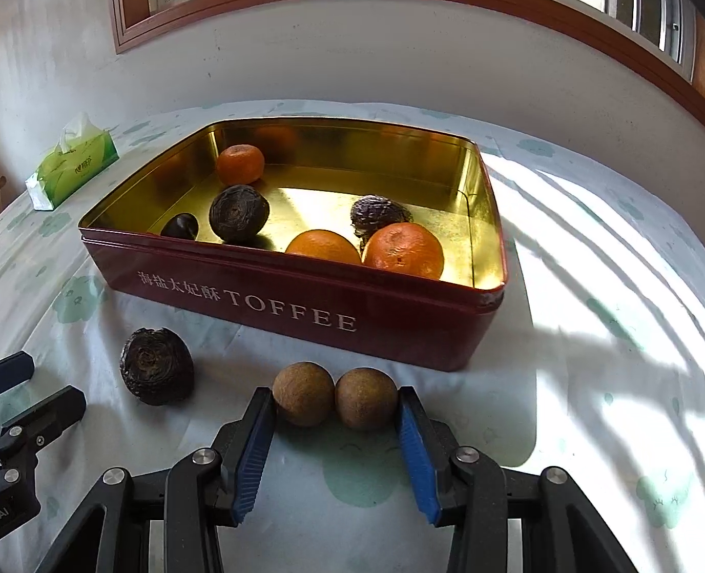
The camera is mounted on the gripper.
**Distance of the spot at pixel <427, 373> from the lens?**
134mm

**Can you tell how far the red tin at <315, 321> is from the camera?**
131mm

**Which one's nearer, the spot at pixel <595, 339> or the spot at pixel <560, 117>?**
the spot at pixel <595, 339>

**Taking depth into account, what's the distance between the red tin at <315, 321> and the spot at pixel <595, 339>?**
166mm

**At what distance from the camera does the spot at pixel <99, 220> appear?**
154mm

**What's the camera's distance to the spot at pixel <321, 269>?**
110mm

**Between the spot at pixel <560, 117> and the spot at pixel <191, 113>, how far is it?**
698mm

